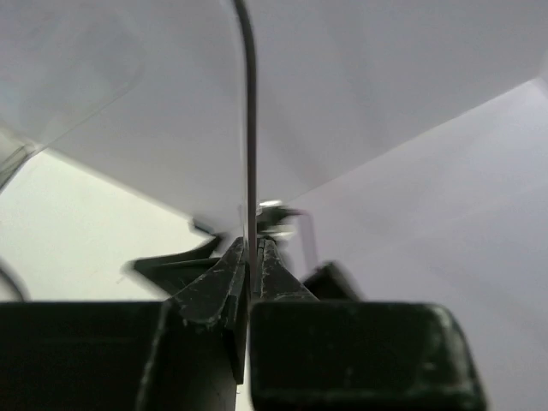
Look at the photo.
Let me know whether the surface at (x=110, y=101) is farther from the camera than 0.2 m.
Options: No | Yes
Yes
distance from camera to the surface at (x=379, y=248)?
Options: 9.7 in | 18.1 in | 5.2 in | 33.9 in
33.9 in
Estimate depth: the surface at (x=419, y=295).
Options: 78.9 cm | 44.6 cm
78.9 cm
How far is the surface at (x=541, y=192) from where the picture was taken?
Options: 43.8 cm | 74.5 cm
74.5 cm
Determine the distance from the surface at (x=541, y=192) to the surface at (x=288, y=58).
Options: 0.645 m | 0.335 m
0.645 m
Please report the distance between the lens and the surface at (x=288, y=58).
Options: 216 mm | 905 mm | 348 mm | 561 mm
561 mm
